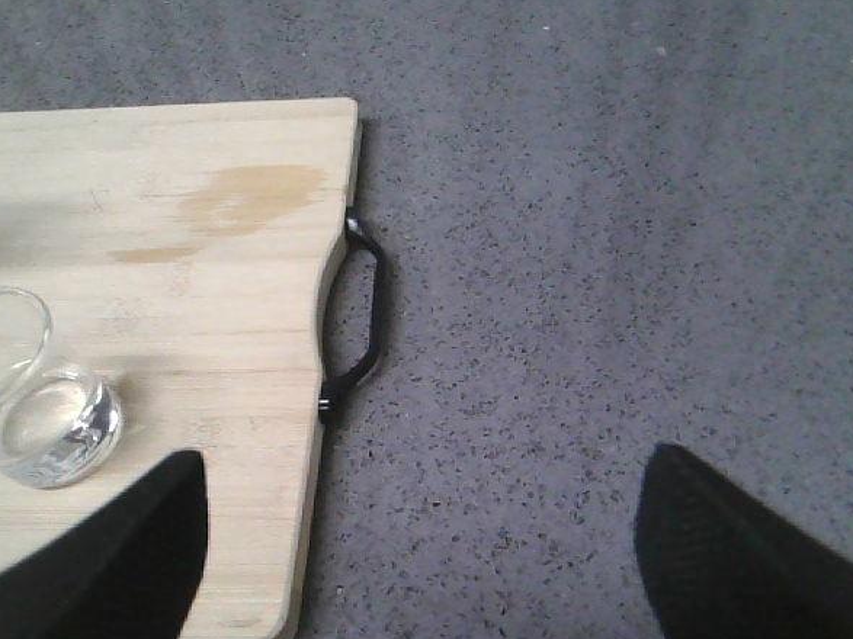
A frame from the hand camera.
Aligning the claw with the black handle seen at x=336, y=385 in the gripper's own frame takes 0.037 m left and 0.059 m down.
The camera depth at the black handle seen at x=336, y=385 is 0.283 m.
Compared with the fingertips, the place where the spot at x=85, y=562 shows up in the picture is lower.
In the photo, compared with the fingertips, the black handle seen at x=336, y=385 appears higher.
